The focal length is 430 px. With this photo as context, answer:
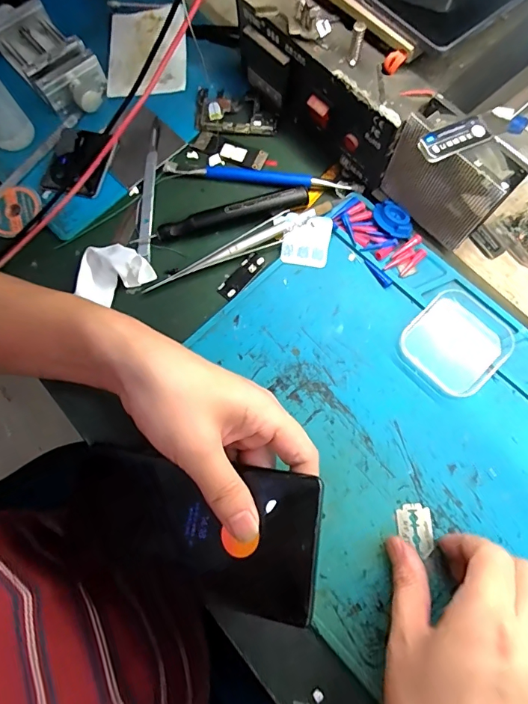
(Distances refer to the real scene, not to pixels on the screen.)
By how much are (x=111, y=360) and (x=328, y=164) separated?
0.243 meters

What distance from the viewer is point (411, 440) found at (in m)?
0.304

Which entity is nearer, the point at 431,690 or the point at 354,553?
the point at 431,690

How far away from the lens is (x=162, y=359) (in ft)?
0.798

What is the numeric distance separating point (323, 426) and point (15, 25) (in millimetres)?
444

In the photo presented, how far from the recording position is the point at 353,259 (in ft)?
1.103

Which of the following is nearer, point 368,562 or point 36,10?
point 368,562

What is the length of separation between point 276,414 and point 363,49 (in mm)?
248

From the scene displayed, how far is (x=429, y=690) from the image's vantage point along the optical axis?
0.660 ft

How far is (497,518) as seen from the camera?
0.290 m

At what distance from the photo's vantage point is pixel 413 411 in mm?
309

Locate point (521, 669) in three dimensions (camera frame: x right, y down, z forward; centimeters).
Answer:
(11.2, 13.7, 19.7)

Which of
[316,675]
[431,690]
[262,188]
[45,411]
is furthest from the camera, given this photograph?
[45,411]

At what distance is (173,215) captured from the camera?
36.2cm

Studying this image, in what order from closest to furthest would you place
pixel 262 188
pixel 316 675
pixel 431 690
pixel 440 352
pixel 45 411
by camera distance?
pixel 431 690, pixel 316 675, pixel 440 352, pixel 262 188, pixel 45 411

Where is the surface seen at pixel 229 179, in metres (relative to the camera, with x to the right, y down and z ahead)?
(-0.030, -0.147, 0.360)

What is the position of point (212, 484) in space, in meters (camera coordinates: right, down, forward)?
(-0.028, 0.071, 0.241)

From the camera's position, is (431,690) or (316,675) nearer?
(431,690)

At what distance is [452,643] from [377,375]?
158mm

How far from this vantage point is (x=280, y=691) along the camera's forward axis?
0.273 m

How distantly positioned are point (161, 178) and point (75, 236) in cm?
8.5

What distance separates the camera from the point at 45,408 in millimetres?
1112

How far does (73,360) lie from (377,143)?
249 mm
